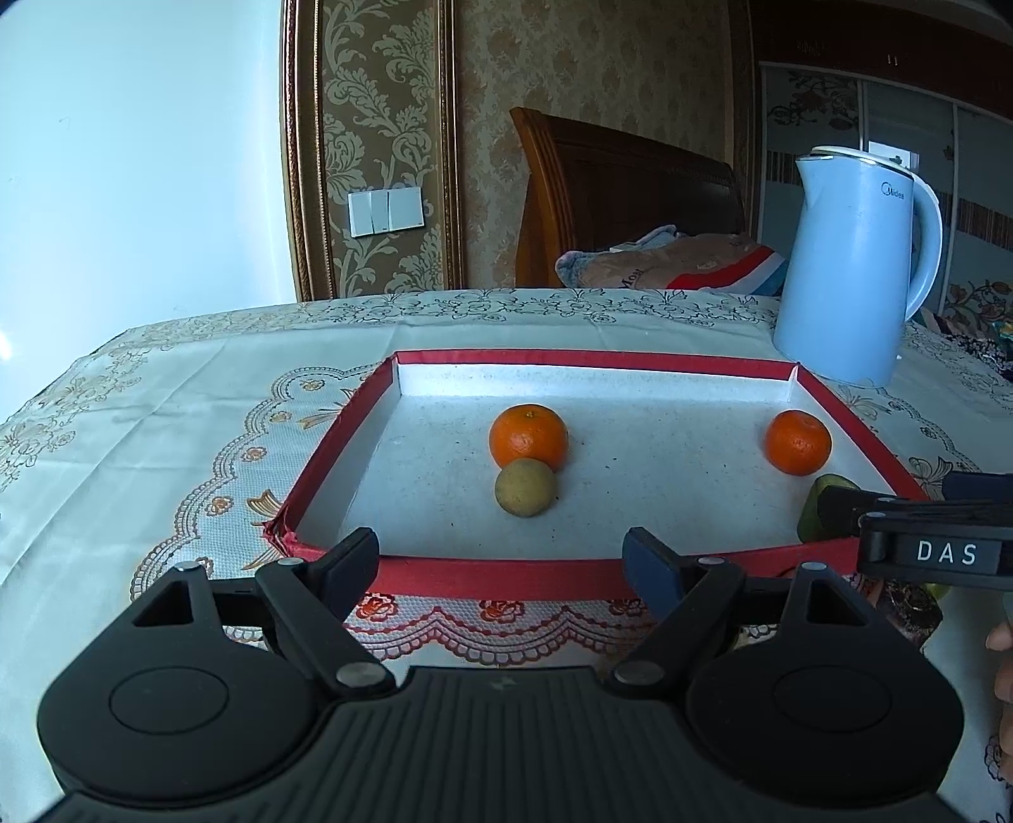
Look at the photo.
In standard image coordinates, is the x value of the light blue electric kettle less than half the image width? no
Does the light blue electric kettle lie within pixel columns width / 2 to width? yes
If a second camera were placed far out along the first camera's view direction, facing back at it, which object would it see as more distant, the small tan round fruit at (x=526, y=488) or the light blue electric kettle? the small tan round fruit
In a camera coordinate system whose z axis points into the scene, would the small tan round fruit at (x=526, y=488) sit at a lower z than the light blue electric kettle? yes
